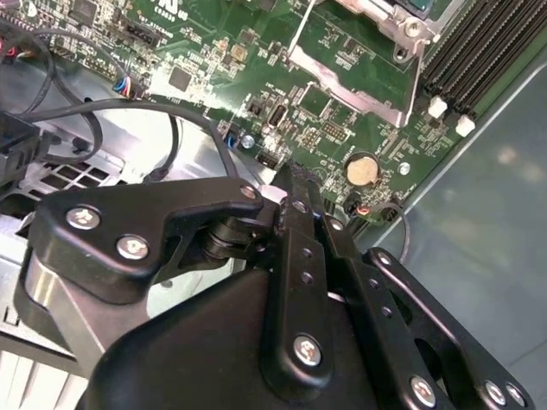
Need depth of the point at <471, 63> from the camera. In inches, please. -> approx. 7.3 in
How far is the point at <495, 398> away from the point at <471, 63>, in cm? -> approx. 17.1 cm
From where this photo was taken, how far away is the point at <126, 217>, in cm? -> approx. 7.6 cm
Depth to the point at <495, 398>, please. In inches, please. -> approx. 3.1 in
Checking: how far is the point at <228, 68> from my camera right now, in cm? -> approx. 19.2 cm
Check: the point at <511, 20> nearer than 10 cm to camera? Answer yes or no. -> no
